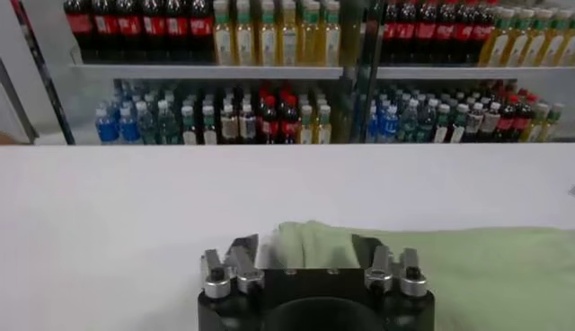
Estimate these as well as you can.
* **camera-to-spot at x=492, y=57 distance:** 108.9 centimetres.
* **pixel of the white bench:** x=136, y=207
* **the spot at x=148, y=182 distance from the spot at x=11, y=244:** 11.6 centimetres.
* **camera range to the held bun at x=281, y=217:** Not in this picture.
